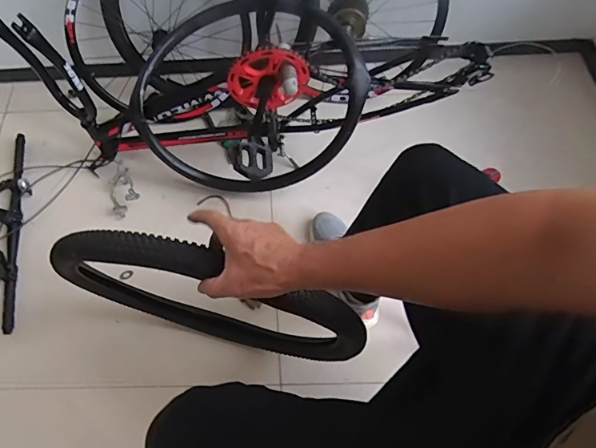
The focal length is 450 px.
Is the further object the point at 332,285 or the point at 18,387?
the point at 18,387

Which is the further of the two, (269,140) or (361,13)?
(269,140)

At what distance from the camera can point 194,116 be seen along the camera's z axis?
4.057 feet

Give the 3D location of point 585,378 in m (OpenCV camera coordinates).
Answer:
(0.270, 0.148, 0.473)

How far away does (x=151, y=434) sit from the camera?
0.473m

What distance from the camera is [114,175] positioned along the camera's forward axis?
1133 mm

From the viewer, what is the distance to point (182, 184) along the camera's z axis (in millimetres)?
1124

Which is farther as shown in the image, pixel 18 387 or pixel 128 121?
pixel 128 121

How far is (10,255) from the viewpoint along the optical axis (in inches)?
39.63

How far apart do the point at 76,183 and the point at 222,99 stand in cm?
46.0

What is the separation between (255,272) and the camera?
0.480 meters

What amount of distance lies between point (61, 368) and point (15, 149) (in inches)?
24.30

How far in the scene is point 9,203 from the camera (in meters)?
1.056

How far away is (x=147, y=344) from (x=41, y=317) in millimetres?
267

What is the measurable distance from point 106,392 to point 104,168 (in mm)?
573

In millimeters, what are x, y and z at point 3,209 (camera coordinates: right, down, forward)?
(-749, -37, 1038)

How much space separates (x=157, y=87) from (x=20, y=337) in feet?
2.411

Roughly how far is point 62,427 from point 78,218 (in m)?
0.505

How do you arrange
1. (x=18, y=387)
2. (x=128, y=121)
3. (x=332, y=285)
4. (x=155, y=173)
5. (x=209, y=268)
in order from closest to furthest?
1. (x=332, y=285)
2. (x=209, y=268)
3. (x=18, y=387)
4. (x=128, y=121)
5. (x=155, y=173)

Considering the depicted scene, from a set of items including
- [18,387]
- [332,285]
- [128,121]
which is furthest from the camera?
[128,121]

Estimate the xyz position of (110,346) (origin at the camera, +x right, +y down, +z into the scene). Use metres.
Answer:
(-0.432, 0.282, 0.974)

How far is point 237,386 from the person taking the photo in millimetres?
537

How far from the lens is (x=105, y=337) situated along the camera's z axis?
0.980 m
